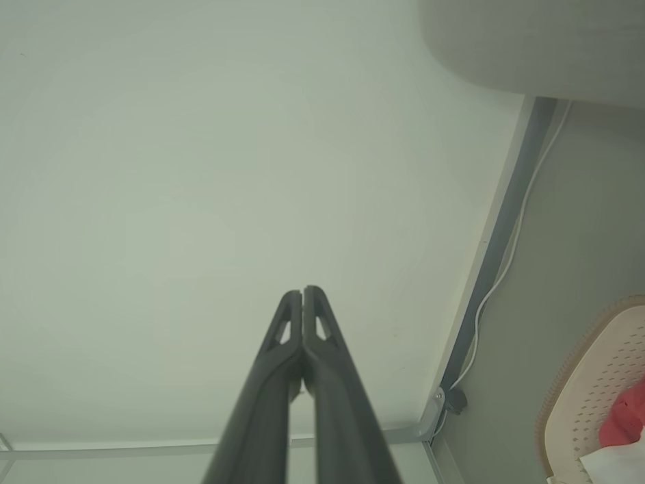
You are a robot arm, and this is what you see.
Estimate the real-world distance between the spot at (395, 111) and the spot at (124, 307). (Unit: cm) A rough figure will do.
Answer:
67 centimeters
Please identify which of the spot at (395, 111) and the spot at (384, 337) is nearest the camera.
Answer:
The spot at (395, 111)
what depth is the spot at (38, 420) at
(Unit: cm) A rough figure will do.
Answer:
76 centimeters
So how far away from us is the spot at (85, 370) in this picture? (Unit: cm) A rough figure will do.
Answer:
73 centimeters
Work out how far the spot at (500, 395) is from the camera's viewpoint. (Unit: cm) A rough figure will do.
Answer:
74 centimeters
